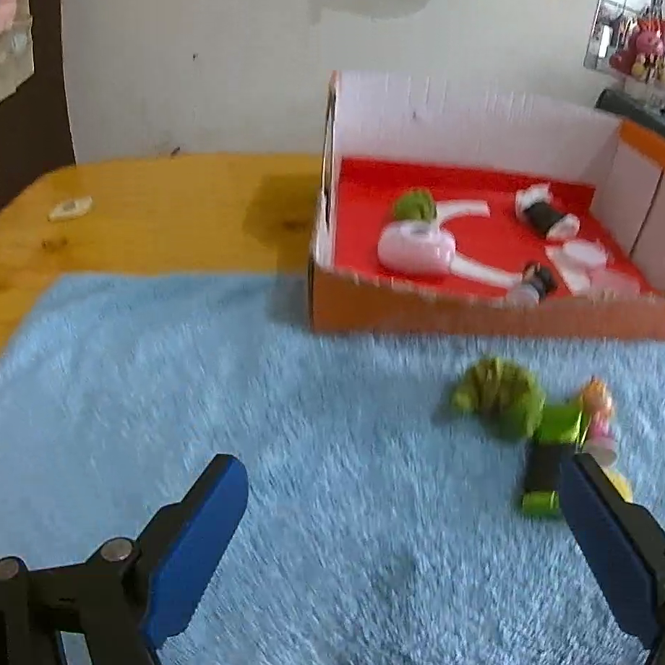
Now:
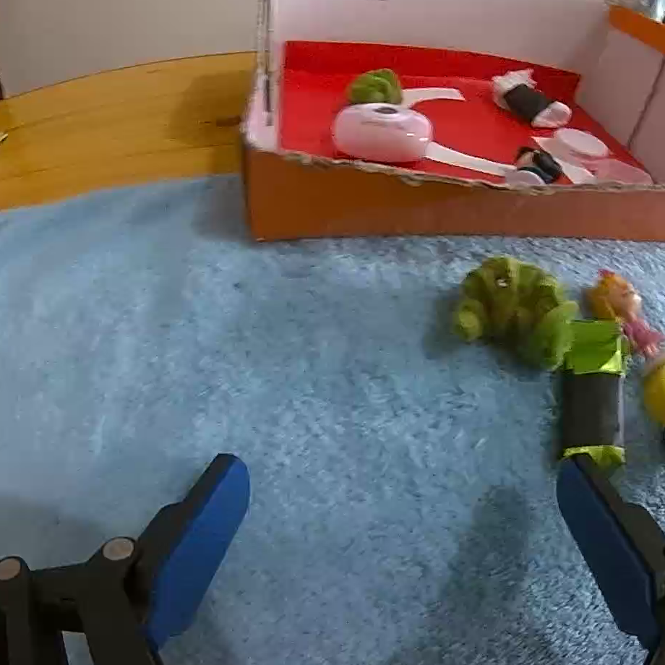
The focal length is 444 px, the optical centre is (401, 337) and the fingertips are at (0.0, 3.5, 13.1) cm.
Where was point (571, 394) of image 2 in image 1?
[535, 458]
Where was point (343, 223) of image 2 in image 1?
[381, 322]
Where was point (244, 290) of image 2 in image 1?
[304, 366]
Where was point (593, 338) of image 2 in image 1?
[559, 418]
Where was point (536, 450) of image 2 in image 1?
[507, 495]
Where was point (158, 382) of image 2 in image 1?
[238, 423]
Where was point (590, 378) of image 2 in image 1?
[550, 448]
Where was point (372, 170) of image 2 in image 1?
[400, 291]
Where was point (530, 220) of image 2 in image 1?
[526, 326]
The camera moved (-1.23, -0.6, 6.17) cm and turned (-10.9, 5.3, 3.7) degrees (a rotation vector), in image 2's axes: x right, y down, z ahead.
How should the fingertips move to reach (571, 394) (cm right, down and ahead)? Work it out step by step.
In image 1: (535, 458)
Lens distortion: small
Corrected for the turn = (535, 458) rotated by (10.9, -5.3, -3.7) degrees = (492, 362)
Disparity in x = 492 - 571 = -79 px
Pixels from centre = 492 - 401 = 91 px
Depth = (focal length * move right - pixels from centre * move ahead) / disparity = (444 * (-1.23) - 91 * 6.17) / (-79) = (-546.12 - 561.47) / (-79) = -1107.59 / (-79) = 14.0 cm
Right of the camera: about 5.7 cm
Down from the camera: about 1.9 cm
Offset = (right, down, depth) - fingertips = (5.7, 1.9, 14.0) - (0.0, 3.5, 13.1) = (5.7, -1.6, 0.9) cm
Between the fingers? no
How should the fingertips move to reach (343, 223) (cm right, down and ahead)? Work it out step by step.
In image 1: (381, 322)
Lens distortion: too large to triangulate
Estimated depth: about 17.8 cm
Right of the camera = (x - centre x) * depth / focal length = (343 - 401) * 17.8 / 444 = -2.3 cm
Down from the camera = (y - centre y) * depth / focal length = (223 - 337) * 17.8 / 444 = -4.6 cm
Offset = (right, down, depth) - fingertips = (-2.3, -4.6, 17.8) - (0.0, 3.5, 13.1) = (-2.3, -8.1, 4.7) cm
Between the fingers? no
